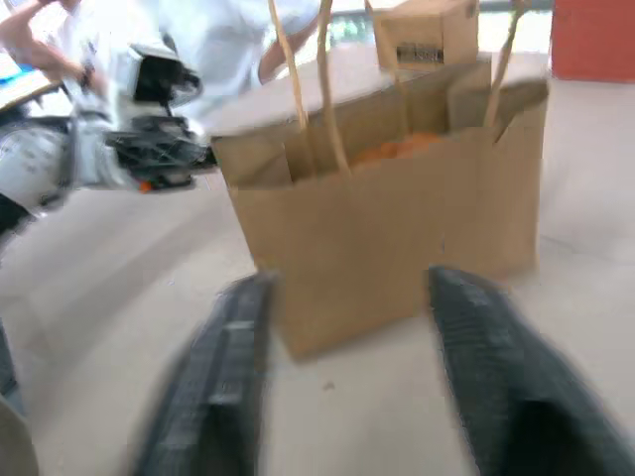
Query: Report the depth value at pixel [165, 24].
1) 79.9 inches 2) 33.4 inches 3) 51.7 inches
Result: 2
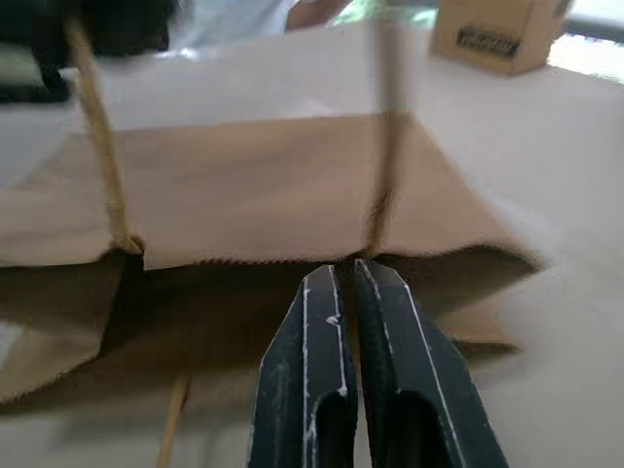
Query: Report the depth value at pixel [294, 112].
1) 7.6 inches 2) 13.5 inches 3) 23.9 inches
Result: 2
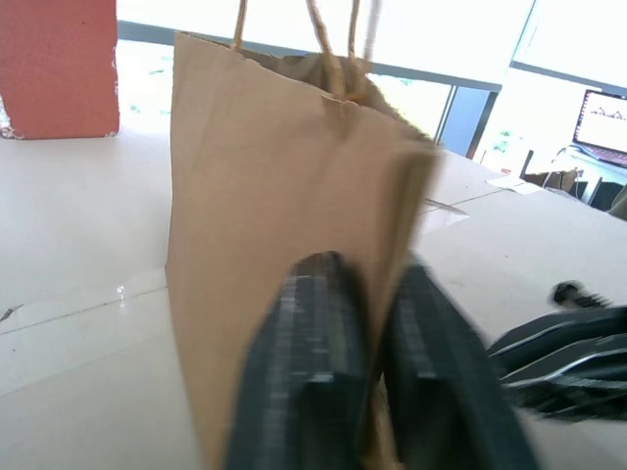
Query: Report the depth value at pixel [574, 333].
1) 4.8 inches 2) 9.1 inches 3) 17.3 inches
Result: 1
